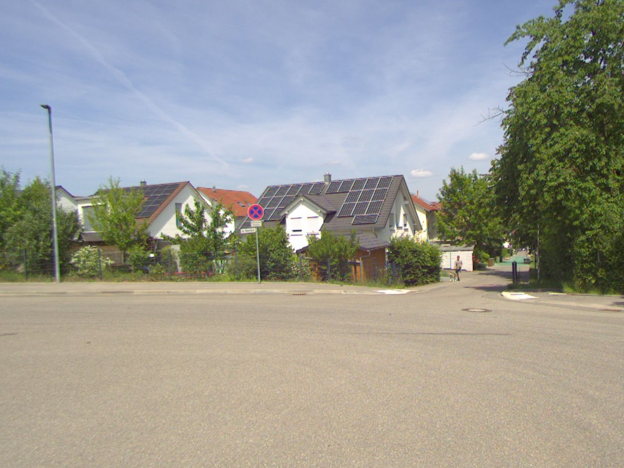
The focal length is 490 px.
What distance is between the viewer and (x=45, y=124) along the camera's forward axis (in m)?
17.9

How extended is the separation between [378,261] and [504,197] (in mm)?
6624

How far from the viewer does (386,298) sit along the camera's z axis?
15.0 m

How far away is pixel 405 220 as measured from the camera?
1661 inches

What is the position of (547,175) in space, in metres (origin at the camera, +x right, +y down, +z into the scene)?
(8.46, -2.01, 17.28)

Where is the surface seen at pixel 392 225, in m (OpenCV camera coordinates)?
(6.40, -0.60, 38.32)

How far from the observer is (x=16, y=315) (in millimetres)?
10594

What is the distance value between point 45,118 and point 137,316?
10681mm

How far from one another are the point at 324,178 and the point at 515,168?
77.1 ft

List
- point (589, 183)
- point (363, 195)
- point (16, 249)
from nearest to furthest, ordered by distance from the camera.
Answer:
1. point (589, 183)
2. point (16, 249)
3. point (363, 195)

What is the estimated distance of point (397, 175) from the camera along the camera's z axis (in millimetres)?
38648

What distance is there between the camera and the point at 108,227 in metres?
21.3

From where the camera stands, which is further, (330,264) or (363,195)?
(363,195)

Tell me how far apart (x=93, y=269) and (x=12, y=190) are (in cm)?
736

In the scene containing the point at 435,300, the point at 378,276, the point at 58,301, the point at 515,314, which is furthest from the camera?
the point at 378,276

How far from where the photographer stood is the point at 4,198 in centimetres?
2164

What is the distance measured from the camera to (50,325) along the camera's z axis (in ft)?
30.5

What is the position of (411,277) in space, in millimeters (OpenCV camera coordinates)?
(5443, 2284, 26603)

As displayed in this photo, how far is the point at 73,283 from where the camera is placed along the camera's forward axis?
56.3ft

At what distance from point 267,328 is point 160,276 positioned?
10869mm

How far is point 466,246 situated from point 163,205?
101 ft

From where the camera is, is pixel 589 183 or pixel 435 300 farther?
pixel 589 183

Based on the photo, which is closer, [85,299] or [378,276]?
[85,299]
